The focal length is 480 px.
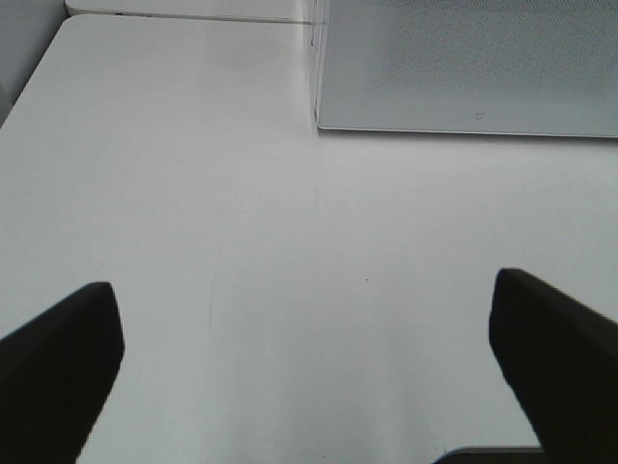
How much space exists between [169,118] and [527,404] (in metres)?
0.513

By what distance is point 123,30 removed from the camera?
0.665 metres

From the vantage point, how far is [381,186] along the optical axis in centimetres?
50.2

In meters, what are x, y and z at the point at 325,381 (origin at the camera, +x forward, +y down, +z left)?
(0.366, 0.130, -0.014)

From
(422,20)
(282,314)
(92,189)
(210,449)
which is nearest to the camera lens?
(210,449)

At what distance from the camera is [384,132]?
1.824 feet

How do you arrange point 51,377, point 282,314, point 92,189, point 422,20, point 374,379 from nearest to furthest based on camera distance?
point 51,377 < point 374,379 < point 282,314 < point 422,20 < point 92,189

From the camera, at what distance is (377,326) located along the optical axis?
0.398 metres

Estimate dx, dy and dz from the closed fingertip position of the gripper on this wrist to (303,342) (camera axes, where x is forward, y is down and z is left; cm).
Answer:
(26.5, 7.5, 0.3)

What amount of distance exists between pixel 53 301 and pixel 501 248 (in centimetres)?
40.1

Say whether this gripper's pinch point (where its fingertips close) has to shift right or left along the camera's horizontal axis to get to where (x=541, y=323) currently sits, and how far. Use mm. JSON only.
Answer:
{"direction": "right", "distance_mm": 49}

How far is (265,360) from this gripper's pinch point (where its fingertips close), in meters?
0.269

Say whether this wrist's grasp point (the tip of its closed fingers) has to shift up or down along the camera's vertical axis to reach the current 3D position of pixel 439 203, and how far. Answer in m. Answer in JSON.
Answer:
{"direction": "up", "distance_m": 0.039}

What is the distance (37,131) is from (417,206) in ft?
1.371

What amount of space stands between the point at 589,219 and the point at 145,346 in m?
0.438

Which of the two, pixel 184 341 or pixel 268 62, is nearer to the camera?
pixel 184 341

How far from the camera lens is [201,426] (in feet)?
1.118

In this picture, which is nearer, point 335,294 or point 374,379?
point 374,379

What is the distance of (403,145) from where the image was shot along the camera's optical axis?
1.786ft

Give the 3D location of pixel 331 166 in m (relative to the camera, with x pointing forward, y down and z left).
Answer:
(0.517, -0.048, -0.027)

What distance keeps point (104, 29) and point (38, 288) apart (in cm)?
41.3

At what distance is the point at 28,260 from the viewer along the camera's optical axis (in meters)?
0.421

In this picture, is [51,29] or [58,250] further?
[51,29]

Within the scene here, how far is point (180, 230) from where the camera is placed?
451 mm

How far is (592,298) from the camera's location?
0.428 meters

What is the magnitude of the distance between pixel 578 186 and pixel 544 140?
0.073 meters

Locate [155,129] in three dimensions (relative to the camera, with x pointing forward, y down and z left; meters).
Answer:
(0.540, -0.092, 0.171)
